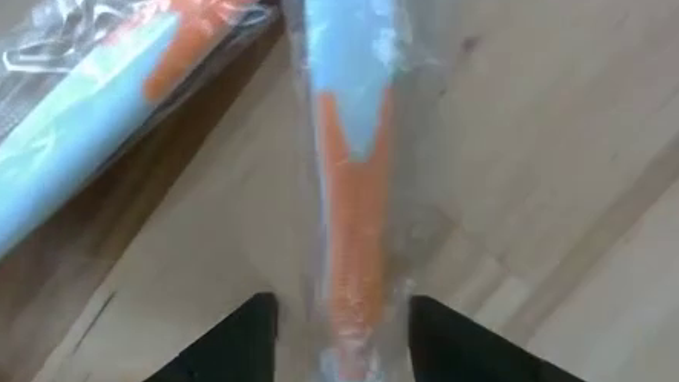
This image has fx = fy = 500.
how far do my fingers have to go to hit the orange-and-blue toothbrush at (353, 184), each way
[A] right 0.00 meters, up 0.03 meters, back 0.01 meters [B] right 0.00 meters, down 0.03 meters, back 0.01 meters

[A]

